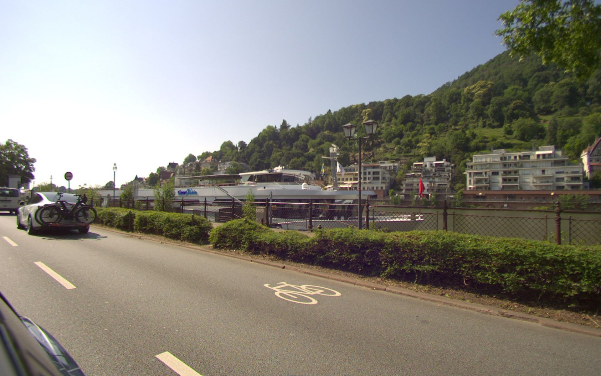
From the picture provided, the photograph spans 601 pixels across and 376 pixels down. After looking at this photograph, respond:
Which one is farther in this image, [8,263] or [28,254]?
[28,254]

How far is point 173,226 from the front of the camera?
10.7m

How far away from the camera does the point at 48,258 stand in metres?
7.17

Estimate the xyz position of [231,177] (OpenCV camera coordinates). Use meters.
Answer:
(-7.51, -1.10, 36.66)

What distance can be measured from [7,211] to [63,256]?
2093 cm

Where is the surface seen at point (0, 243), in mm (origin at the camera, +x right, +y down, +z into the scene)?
(-8975, 1657, 9479)

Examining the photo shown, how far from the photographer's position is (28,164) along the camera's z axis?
7820 cm

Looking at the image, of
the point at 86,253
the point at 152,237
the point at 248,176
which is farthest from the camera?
the point at 248,176

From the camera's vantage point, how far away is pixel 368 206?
413 inches

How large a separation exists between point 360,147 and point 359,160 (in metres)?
0.41

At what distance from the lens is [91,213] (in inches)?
453

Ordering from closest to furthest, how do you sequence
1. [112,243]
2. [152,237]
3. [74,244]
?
[74,244] < [112,243] < [152,237]

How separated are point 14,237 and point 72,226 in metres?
2.17

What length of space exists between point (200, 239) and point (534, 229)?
9.31 meters

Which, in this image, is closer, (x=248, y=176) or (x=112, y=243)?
(x=112, y=243)

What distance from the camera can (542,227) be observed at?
7.53m

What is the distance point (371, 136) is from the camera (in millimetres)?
10099

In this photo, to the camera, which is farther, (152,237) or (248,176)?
(248,176)

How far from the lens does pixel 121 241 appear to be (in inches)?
424

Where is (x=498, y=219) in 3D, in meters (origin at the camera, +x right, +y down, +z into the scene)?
(5.29, 0.83, 8.14)

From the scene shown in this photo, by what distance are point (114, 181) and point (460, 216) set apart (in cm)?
2537

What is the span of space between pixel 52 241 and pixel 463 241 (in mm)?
11956

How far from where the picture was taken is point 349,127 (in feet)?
35.3
